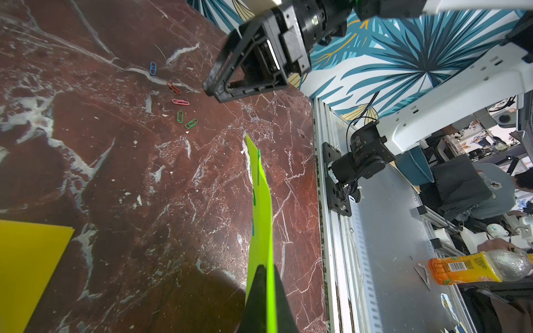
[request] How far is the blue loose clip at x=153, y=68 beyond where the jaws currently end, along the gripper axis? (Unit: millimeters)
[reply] About 302 mm, forward only.
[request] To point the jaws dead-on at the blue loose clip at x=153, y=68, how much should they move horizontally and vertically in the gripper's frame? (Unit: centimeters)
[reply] Go 19.8 cm to the left and 8.2 cm up.
